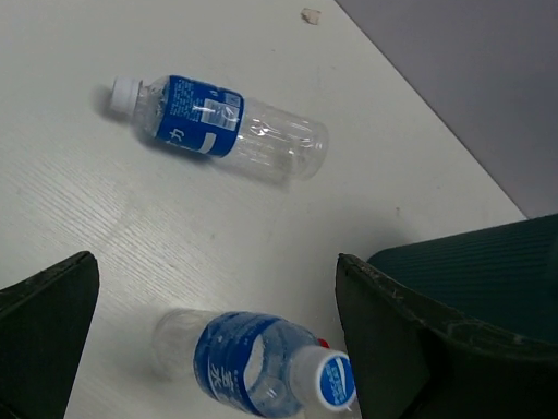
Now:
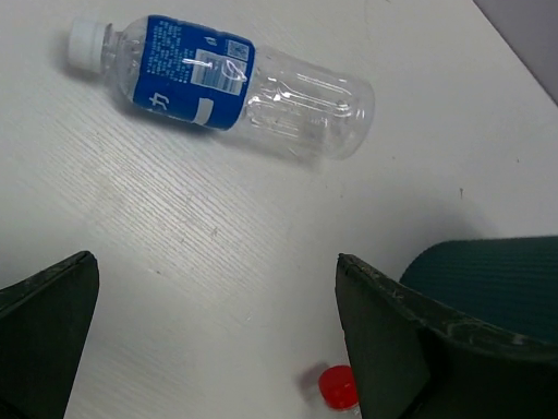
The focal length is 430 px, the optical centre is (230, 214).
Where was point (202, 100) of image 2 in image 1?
[208, 134]
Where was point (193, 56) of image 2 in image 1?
[202, 103]
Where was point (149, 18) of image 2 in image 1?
[170, 77]
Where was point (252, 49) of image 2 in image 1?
[242, 99]
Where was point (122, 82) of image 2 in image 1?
[149, 121]
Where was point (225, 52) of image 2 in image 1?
[224, 101]
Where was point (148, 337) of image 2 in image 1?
[165, 317]
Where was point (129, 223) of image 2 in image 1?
[149, 227]
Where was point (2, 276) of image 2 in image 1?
hidden
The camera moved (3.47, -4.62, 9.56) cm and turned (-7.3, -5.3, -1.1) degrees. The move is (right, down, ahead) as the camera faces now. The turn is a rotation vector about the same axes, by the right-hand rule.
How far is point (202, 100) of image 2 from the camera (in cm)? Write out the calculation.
Match in image 1: (208, 134)
Lens distortion: small
Corrected for the turn = (208, 134) rotated by (7.3, 5.3, 1.1) degrees = (250, 76)
Disparity in x = 250 - 202 = 48 px
Pixels from centre = 250 - 230 = 20 px
Depth = (focal length * move right - pixels from centre * move ahead) / disparity = (430 * 3.47 - 20 * 9.56) / 48 = (1492.1 - 191.2) / 48 = 1300.9 / 48 = 27.1 cm
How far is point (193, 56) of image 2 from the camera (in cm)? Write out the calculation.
Match in image 1: (202, 103)
Lens distortion: small
Corrected for the turn = (202, 103) rotated by (7.3, 5.3, 1.1) degrees = (244, 42)
Disparity in x = 244 - 193 = 51 px
Pixels from centre = 244 - 230 = 14 px
Depth = (focal length * move right - pixels from centre * move ahead) / disparity = (430 * 3.47 - 14 * 9.56) / 51 = (1492.1 - 133.84) / 51 = 1358.26 / 51 = 26.6 cm
